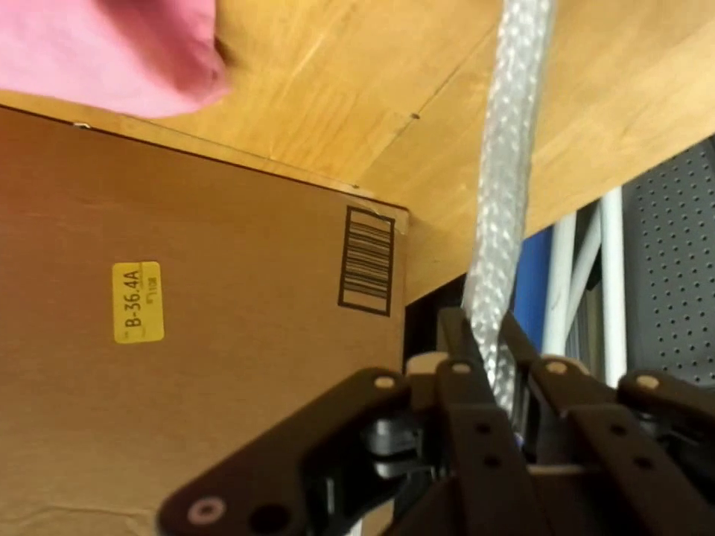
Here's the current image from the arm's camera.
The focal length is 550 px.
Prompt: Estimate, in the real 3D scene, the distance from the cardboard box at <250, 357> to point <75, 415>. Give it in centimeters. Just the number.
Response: 9.5

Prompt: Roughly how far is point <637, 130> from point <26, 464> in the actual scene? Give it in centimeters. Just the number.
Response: 36.6

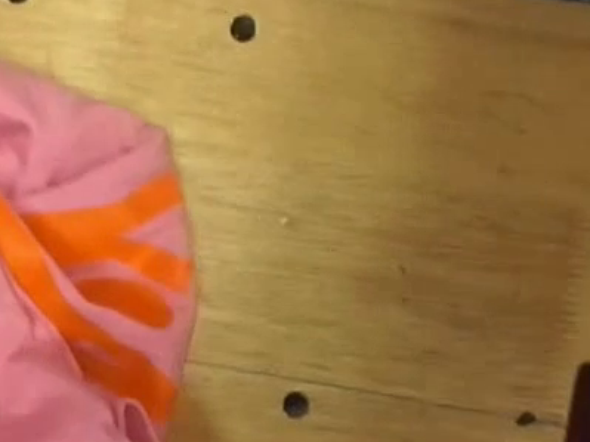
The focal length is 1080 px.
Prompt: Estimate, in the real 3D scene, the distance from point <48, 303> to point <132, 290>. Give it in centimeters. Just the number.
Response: 3.1

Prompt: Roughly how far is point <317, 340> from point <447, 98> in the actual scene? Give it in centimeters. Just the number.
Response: 9.5

